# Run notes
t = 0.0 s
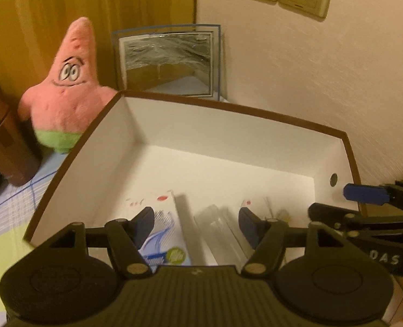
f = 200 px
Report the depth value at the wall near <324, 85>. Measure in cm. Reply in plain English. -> From where the picture was taken, the wall near <324, 85> is about 24.2 cm away.
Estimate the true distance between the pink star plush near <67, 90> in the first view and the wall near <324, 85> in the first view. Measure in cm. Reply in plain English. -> The wall near <324, 85> in the first view lies at a distance from the pink star plush near <67, 90> in the first view of about 39.3 cm.
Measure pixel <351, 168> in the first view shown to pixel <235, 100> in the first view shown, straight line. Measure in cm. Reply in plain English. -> The distance separating pixel <351, 168> in the first view shown and pixel <235, 100> in the first view shown is roughly 29.8 cm.
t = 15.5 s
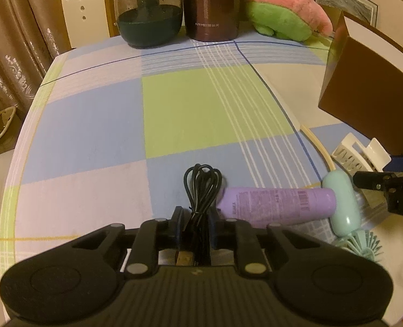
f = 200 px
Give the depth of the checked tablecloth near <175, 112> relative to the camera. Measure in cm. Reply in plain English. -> By my estimate, the checked tablecloth near <175, 112> is 23.5 cm from the camera.
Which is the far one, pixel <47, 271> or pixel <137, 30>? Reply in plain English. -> From the camera's viewpoint, the farther of pixel <47, 271> and pixel <137, 30> is pixel <137, 30>.
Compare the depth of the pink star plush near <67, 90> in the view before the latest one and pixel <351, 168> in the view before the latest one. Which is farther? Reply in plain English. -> Depth comparison of the pink star plush near <67, 90> in the view before the latest one and pixel <351, 168> in the view before the latest one: the farther is the pink star plush near <67, 90> in the view before the latest one.
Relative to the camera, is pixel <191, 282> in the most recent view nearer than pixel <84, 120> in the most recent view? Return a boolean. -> true
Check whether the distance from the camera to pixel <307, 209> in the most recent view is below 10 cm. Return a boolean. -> false
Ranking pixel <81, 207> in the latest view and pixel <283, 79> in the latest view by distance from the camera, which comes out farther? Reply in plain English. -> Between pixel <81, 207> in the latest view and pixel <283, 79> in the latest view, the more distant from the lens is pixel <283, 79> in the latest view.
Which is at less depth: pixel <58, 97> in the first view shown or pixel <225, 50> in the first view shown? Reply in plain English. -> Between pixel <58, 97> in the first view shown and pixel <225, 50> in the first view shown, the one that comes first in depth is pixel <58, 97> in the first view shown.
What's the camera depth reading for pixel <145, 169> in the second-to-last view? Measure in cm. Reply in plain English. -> The range from the camera to pixel <145, 169> in the second-to-last view is 32.7 cm.
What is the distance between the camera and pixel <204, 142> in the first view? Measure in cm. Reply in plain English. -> The distance between the lens and pixel <204, 142> in the first view is 32.2 cm.
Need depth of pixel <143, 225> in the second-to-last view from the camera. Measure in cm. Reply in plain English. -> Measured from the camera, pixel <143, 225> in the second-to-last view is 11.5 cm away.
